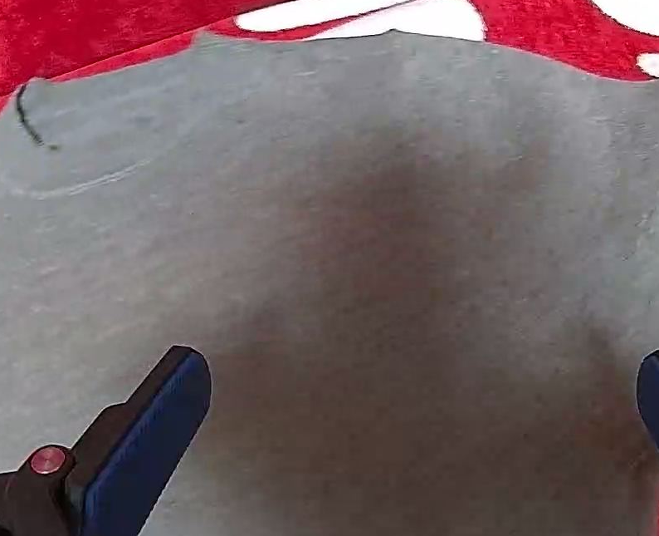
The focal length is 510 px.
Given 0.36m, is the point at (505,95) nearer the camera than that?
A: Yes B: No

A

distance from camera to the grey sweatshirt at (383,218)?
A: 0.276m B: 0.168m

B

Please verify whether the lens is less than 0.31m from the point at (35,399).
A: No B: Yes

B

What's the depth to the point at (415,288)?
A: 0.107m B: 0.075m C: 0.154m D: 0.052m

C

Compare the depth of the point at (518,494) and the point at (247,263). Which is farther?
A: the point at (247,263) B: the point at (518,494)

A

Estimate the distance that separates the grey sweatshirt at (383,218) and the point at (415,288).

0.028m.

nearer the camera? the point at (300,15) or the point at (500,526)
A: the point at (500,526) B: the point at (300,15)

A

